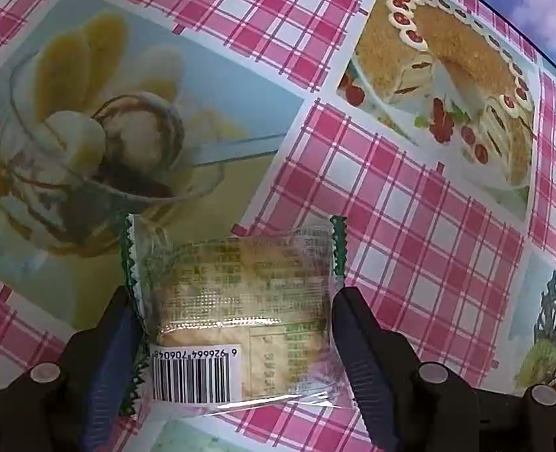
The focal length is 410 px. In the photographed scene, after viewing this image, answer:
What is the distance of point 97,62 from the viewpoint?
13.4cm

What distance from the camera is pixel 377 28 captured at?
0.569ft

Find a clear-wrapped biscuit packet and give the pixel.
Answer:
[235,319]

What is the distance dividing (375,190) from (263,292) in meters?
0.07

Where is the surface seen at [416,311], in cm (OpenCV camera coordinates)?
(5.4, 3.4, 14.9)

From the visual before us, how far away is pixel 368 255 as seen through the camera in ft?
0.48

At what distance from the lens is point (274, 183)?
14.3 cm

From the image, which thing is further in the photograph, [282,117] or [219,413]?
[282,117]

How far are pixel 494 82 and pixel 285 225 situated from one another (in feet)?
0.49

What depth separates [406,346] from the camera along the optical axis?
0.09 m

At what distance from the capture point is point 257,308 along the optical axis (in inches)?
4.46

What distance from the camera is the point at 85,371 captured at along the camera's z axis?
0.246 feet

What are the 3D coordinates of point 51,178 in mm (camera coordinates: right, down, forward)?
(-77, -15, 121)

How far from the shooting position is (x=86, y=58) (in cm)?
13.3

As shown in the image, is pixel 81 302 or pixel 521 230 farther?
pixel 521 230

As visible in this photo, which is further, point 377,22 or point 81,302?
point 377,22

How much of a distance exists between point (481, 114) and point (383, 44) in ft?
0.20

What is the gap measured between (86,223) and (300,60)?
10.5 cm
